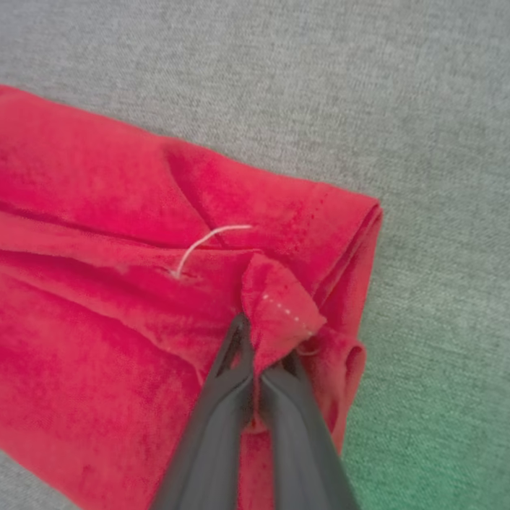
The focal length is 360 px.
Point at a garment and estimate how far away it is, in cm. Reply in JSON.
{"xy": [1, 215], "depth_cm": 11.4}
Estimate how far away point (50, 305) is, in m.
0.115
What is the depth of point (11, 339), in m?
0.116
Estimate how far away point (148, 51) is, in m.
0.133
